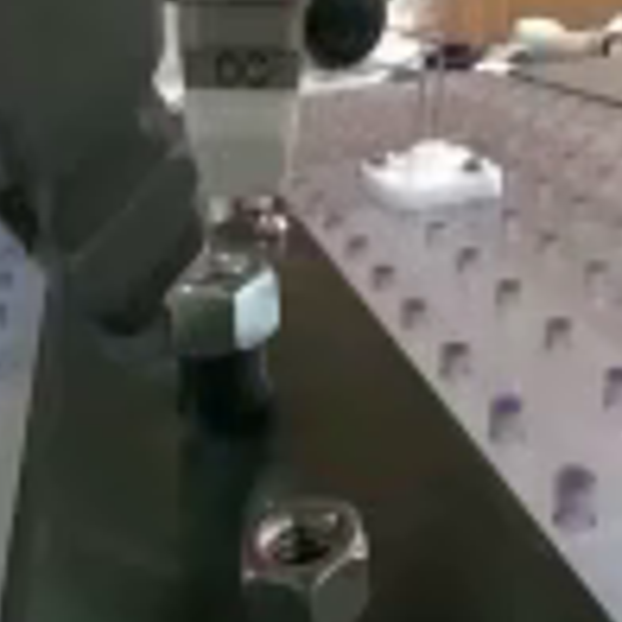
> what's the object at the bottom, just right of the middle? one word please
nut
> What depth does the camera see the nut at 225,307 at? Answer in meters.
approx. 0.151 meters
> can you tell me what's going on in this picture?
a robot gripper is near a shiny hex nut above a dark flat surface, with another nut in front and a pale surface full of holes off to the right.
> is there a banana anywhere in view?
no, there's no banana
